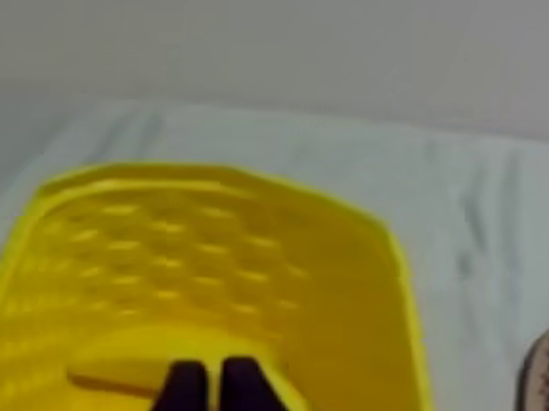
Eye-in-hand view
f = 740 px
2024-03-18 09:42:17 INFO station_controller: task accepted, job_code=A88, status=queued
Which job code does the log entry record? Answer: The job code is A88.
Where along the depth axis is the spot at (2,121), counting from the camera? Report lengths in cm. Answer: 66 cm
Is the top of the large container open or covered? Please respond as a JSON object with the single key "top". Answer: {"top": "open"}
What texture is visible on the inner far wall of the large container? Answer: The inner far wall has rows of small, regularly spaced raised or dimpled marks.
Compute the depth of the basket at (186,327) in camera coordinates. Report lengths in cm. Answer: 44 cm
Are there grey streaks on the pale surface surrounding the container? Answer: Yes, the pale surface bears soft grey streaks.
